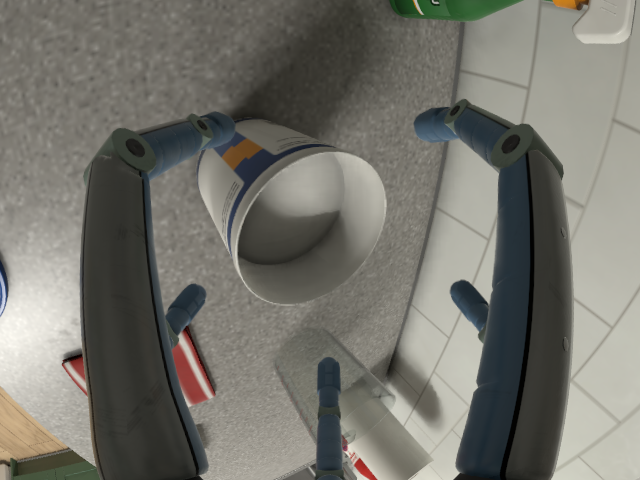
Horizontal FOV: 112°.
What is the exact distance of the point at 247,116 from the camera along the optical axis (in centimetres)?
25.7

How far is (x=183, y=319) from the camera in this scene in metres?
0.161

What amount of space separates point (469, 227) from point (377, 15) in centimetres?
29.3

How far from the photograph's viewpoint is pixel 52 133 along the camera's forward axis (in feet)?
0.573

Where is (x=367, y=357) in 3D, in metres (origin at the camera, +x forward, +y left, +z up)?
(0.603, -0.092, -0.227)

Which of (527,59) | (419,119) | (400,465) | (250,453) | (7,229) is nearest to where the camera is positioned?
(419,119)

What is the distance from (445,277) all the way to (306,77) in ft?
1.186

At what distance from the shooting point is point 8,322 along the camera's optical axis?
207 millimetres

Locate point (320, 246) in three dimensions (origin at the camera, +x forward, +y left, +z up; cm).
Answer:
(25.5, 0.0, -0.5)

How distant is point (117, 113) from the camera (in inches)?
7.79

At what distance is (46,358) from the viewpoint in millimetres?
247

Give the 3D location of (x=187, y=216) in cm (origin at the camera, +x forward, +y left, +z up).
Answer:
(27.3, 11.7, 2.1)

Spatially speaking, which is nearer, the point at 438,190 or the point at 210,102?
the point at 210,102

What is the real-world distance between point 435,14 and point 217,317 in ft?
1.241

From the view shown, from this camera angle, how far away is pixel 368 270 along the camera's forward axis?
456 mm

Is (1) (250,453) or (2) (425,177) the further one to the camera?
(1) (250,453)

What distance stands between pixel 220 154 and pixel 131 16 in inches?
4.96

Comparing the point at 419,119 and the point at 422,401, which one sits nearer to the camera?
the point at 419,119

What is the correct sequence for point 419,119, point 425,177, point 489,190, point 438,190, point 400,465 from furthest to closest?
point 400,465 → point 438,190 → point 425,177 → point 489,190 → point 419,119

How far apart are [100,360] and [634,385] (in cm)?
46.3

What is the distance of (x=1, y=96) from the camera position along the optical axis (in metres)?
0.137

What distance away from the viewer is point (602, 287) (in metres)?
0.262

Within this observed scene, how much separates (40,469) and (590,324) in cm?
275.4
